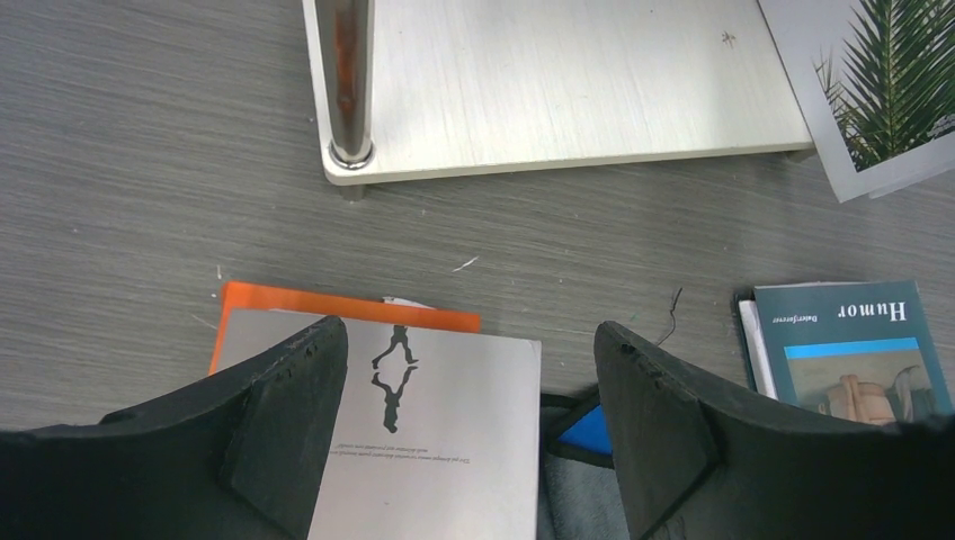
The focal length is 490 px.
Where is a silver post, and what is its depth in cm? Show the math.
Pixel: (346, 98)
Edges: (326, 84), (371, 84)
Size in pixels = 371 − 326 = 45 px
True size ≈ 2.4 cm
Depth = focal length × true size / size in pixels = 490 × 2.4 / 45 = 26.1 cm
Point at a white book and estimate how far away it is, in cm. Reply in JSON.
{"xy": [429, 477], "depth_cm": 25.4}
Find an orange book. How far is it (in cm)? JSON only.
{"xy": [243, 295], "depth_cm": 32.4}
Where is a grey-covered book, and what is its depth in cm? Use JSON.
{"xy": [844, 359], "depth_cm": 42.3}
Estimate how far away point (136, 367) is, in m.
0.330
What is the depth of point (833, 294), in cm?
44.2
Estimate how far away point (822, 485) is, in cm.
5.3
